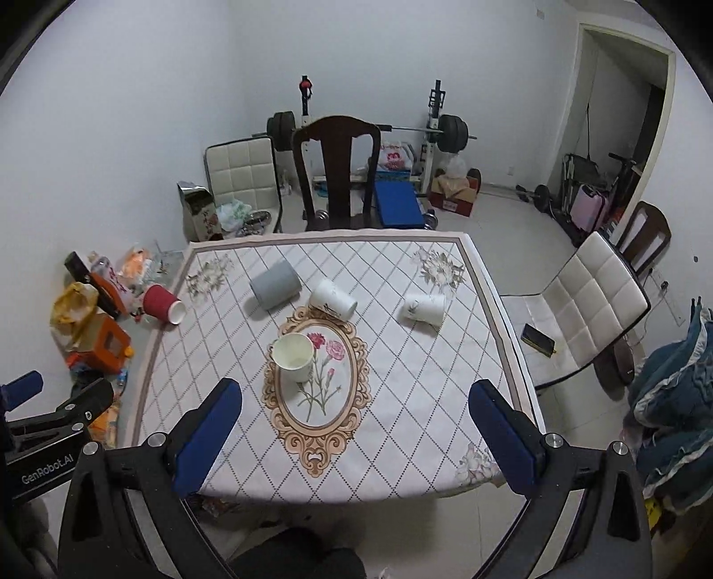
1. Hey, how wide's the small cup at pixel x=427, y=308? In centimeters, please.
roughly 5.8 centimeters
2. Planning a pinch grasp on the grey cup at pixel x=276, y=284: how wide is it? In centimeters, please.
roughly 10.5 centimeters
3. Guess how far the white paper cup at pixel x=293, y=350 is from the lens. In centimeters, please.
roughly 49.0 centimeters
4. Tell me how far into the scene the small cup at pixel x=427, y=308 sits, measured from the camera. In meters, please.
roughly 0.570 meters
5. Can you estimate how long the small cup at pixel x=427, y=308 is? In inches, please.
roughly 3.6 inches
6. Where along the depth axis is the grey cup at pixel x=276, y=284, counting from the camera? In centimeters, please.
roughly 59.1 centimeters
